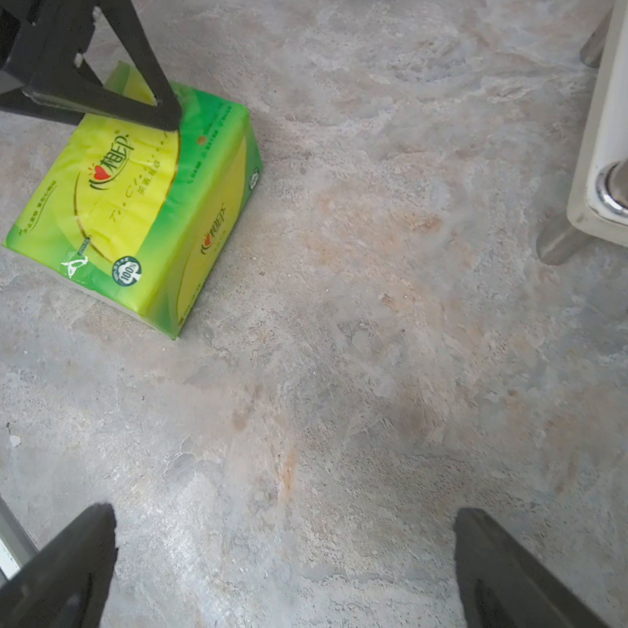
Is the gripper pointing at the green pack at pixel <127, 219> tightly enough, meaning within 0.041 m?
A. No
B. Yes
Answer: A
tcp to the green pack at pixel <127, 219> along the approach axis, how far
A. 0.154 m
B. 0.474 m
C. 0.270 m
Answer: A
